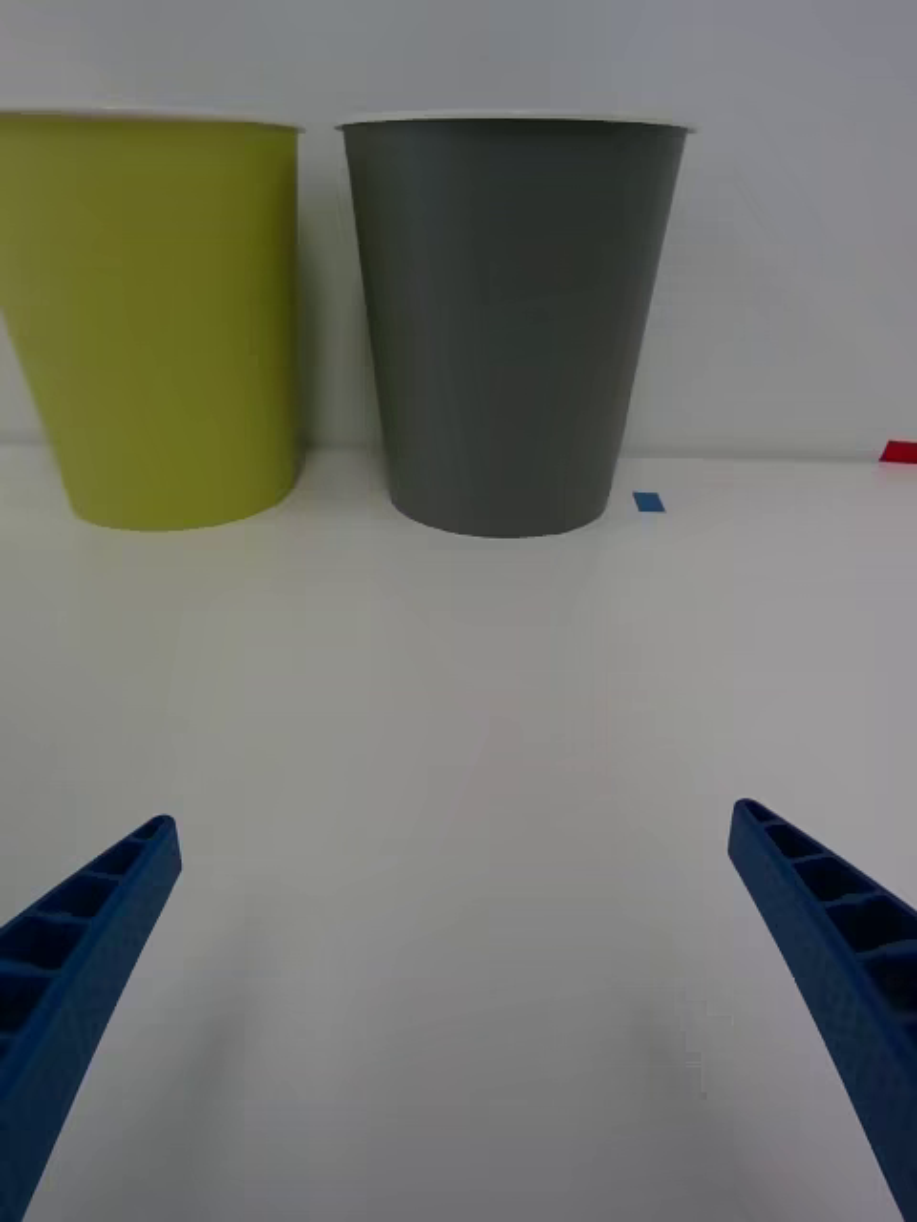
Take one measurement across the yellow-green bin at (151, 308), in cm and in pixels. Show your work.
Physical size ≈ 22.8 cm
Edge pixels: (149, 117), (149, 529)
Apparent size = 529 - 117 = 412 px
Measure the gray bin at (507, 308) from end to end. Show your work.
Physical size ≈ 22.4 cm
Edge pixels: (515, 119), (515, 535)
Apparent size = 535 - 119 = 416 px
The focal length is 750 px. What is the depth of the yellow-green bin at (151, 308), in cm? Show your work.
Distance = focal length * physical size / apparent size = 750 * 22.8 / 412 = 41.5 cm
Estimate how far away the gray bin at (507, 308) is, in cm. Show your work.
Distance = focal length * physical size / apparent size = 750 * 22.4 / 416 = 40.4 cm
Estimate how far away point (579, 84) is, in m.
0.491
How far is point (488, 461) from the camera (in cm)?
45.3
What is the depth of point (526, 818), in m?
0.270
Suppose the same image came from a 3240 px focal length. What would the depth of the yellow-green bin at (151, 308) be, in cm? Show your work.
Distance = focal length * physical size / apparent size = 3240 * 22.8 / 412 = 179.3 cm
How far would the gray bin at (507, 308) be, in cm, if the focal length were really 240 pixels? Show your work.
Distance = focal length * physical size / apparent size = 240 * 22.4 / 416 = 12.9 cm
